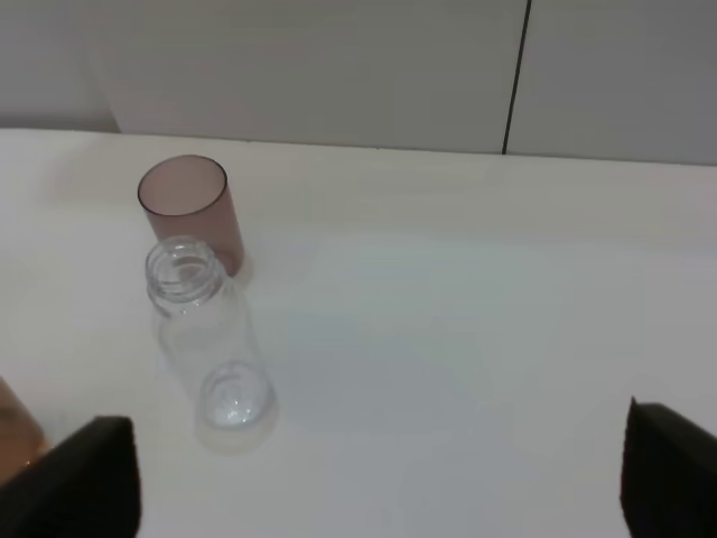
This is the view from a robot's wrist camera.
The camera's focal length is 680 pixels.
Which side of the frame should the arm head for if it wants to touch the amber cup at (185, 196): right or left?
left
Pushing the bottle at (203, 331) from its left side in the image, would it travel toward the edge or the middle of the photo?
the middle
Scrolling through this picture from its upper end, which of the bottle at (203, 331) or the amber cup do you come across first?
the amber cup
